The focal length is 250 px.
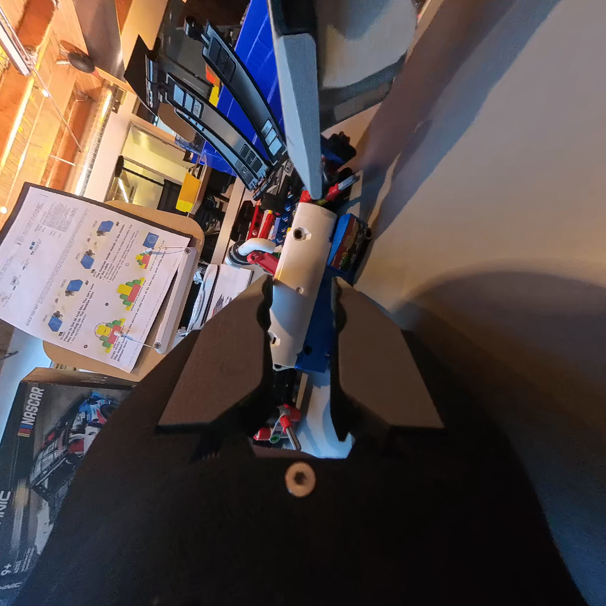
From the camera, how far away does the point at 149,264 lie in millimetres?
512

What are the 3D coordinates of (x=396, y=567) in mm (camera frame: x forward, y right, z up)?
(40, 15, -41)

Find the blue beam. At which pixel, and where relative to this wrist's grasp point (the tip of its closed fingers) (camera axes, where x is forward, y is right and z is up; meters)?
(316, 327), offset (0.003, 0.009, -0.030)

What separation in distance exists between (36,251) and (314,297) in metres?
0.689

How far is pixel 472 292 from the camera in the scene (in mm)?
103

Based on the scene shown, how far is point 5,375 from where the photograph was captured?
4.826 meters

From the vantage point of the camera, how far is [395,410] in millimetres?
67

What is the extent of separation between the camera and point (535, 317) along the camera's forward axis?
8.4cm

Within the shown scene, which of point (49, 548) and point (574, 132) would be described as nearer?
point (49, 548)

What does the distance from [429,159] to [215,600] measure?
0.595 ft

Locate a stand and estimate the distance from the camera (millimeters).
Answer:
(91, 278), 504 millimeters

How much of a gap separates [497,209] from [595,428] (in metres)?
0.080

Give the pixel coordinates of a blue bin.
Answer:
(255, 66)

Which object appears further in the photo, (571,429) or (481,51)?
(481,51)

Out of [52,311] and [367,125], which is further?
[52,311]

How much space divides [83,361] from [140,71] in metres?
1.713

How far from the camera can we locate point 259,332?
0.092 m

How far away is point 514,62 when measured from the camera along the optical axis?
0.114 meters

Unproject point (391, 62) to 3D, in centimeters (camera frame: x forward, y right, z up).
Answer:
(11.2, 3.9, 10.6)

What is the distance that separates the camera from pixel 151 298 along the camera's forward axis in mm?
499
